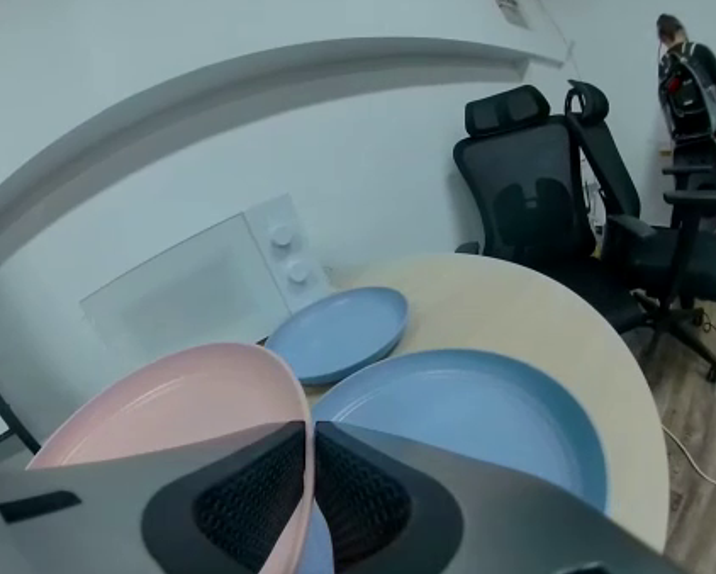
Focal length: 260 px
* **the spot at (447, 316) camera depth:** 0.375 m.
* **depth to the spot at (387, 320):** 0.404 m.
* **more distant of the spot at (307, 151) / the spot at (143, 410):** The spot at (307, 151).
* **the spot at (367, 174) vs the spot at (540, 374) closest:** The spot at (540, 374).
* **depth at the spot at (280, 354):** 0.407 m.
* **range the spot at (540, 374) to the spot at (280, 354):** 0.359 m.
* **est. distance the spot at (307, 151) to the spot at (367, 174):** 0.245 m.
